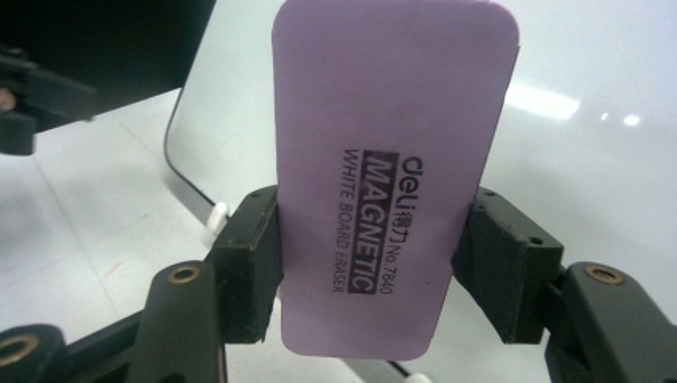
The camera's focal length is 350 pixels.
I want to know how far the purple eraser at (x=391, y=160) is from the camera. Round it.

The scene depth at the purple eraser at (x=391, y=160) is 8 cm.

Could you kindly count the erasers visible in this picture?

There is one eraser in the picture.

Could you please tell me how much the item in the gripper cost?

Sorry, the photo can't show its price.

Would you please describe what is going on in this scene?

A black gripper is holding a light purple Deli magnetic whiteboard eraser upright between its two jaws. Behind it is a glossy white surface with bright reflections and a dark edge. A pale floor and a dark area can be seen on the left.

I'd like to know how much farther the surface at (x=115, y=283) is than the surface at (x=530, y=104) from where the camera is. Round it.

Subtracting the depth of the surface at (x=530, y=104) from that of the surface at (x=115, y=283) gives 10 cm.

